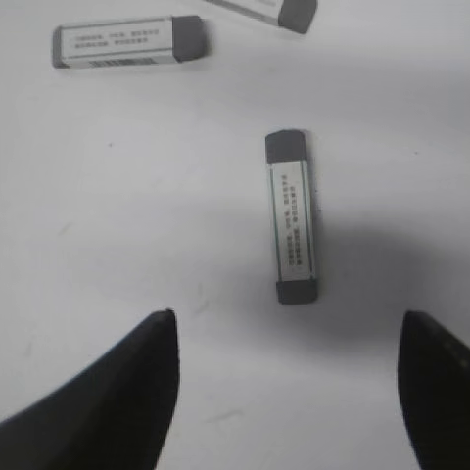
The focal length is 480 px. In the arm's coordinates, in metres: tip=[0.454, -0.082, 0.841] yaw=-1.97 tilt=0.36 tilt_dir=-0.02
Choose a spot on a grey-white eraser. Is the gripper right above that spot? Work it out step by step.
Grey-white eraser: at (164, 39)
Where the gripper would land: (305, 293)
Gap right in the picture ≈ -0.057 m
Gap up in the picture ≈ 0.099 m
Picture right, in the arm's axes = (cos(yaw), sin(yaw)) = (cos(-1.97), sin(-1.97)) = (-0.389, -0.921)
Picture up, in the arm's axes = (-sin(yaw), cos(yaw)) = (0.921, -0.389)
Move = gap right · picture right + gap up · picture up = -0.057 · (-0.389, -0.921) + 0.099 · (0.921, -0.389) = (0.113, 0.014) m
Goal = tip + move = (0.454, -0.082) + (0.113, 0.014) = (0.567, -0.068) m
Distance to move = √(0.113² + 0.014²) = 0.114 m
Lined up (within 0.02 m)? 0.114 ≥ 0.02, so no
